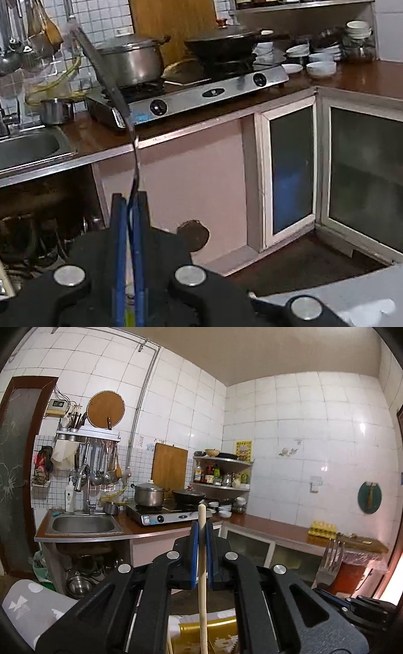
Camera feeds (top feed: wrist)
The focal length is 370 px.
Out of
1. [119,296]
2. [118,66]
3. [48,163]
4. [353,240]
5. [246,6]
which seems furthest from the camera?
[246,6]

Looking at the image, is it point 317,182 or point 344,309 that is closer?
point 344,309

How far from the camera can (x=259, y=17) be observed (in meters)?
1.784

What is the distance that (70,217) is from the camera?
4.609ft

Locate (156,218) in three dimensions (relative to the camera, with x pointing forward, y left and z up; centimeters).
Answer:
(124.3, 14.5, -18.6)

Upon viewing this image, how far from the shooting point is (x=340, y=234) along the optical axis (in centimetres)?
149.9

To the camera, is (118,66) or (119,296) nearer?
(119,296)

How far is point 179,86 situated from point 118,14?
0.515 meters

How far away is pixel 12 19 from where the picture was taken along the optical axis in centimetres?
121.6

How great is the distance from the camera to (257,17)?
1.780m

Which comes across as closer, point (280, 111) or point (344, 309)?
point (344, 309)

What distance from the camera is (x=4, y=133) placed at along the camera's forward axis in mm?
1274

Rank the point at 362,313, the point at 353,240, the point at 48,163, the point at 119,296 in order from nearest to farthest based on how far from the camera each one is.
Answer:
the point at 119,296 → the point at 362,313 → the point at 48,163 → the point at 353,240

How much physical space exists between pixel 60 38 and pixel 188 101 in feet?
1.922

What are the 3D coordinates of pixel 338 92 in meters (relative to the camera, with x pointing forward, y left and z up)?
(1.297, -0.511, 0.243)

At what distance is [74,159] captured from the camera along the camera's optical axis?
970mm

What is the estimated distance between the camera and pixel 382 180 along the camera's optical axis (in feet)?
4.176

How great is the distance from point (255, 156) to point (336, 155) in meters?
0.365

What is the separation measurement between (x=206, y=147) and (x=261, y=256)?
546mm

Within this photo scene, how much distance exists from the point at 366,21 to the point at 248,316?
6.160 feet

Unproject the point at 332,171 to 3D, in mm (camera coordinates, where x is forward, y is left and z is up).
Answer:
(1482, -542, -46)

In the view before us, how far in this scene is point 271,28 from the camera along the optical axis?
1836 mm

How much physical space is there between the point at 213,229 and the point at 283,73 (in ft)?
2.100
